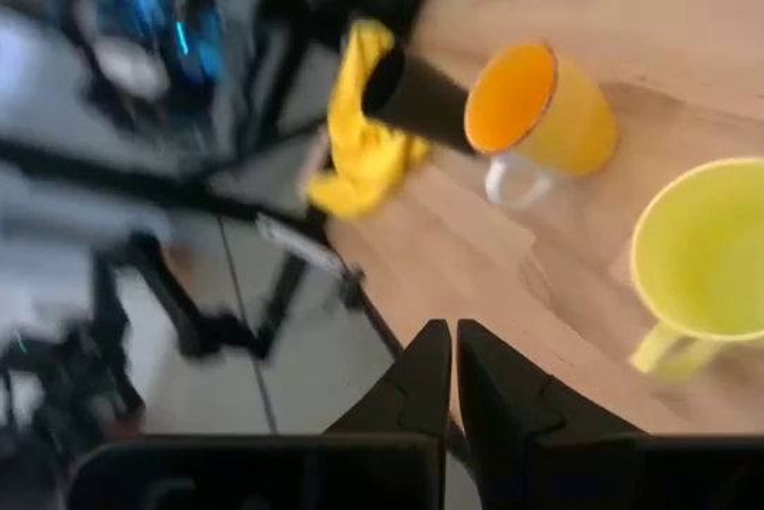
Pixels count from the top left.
Prompt: Which would be the incorrect pick if the instruction was 'take the one on the left in this view', the yellow-green mug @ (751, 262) or the white handle?
Response: the yellow-green mug

Prompt: Suppose a coordinate system puts the black cup at a lower x than the yellow-green mug. Toward which image side, left or right, does x increase?
Response: right

Prompt: If pixels are streamed from the bottom row upward, does the black cup arrive after the yellow-green mug?
Response: yes

Prompt: Which word, right or left, makes 'the white handle is not to the ___ of the gripper' false from the camera's view?
Response: right

Prompt: After mirroring the image top-to-bottom, which would appear higher, the yellow-green mug or the black cup?
Response: the yellow-green mug

